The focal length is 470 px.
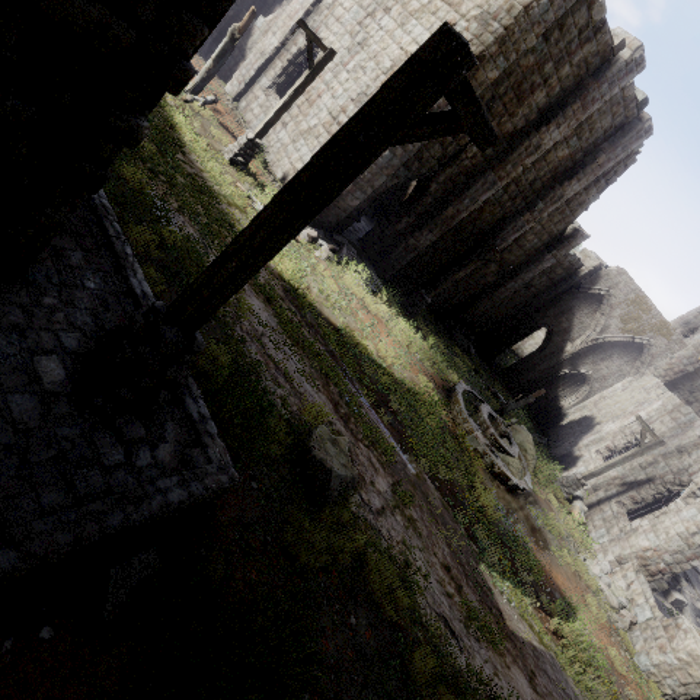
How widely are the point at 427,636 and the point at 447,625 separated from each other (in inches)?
29.7

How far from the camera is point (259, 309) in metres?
9.98

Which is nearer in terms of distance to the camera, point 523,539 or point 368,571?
point 368,571

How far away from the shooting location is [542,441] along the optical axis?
88.3 feet

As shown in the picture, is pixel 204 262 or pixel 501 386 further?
pixel 501 386

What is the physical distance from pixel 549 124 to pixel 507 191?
3416 mm

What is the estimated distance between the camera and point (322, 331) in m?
12.3

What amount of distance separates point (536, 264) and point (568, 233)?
7.14 feet

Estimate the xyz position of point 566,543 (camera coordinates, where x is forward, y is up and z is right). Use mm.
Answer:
(17402, -6685, 7446)

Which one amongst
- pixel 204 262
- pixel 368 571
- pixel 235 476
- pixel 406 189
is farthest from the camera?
pixel 406 189

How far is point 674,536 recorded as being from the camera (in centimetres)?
1840

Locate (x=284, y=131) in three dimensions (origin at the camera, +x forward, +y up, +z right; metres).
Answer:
(19.17, 9.32, -2.83)

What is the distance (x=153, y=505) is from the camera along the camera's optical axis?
4.66 metres

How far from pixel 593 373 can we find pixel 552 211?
44.3ft

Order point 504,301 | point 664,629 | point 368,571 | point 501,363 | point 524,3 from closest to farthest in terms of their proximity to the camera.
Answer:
point 368,571, point 524,3, point 664,629, point 504,301, point 501,363

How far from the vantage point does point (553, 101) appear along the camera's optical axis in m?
17.4

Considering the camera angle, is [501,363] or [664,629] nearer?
[664,629]

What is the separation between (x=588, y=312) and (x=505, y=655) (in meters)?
26.1

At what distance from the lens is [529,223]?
2284 cm

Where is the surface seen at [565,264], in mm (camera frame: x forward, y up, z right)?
(28734, 5185, 12656)

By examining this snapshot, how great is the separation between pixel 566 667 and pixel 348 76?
63.5 feet

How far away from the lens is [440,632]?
8254 millimetres

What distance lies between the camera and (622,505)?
74.0 ft
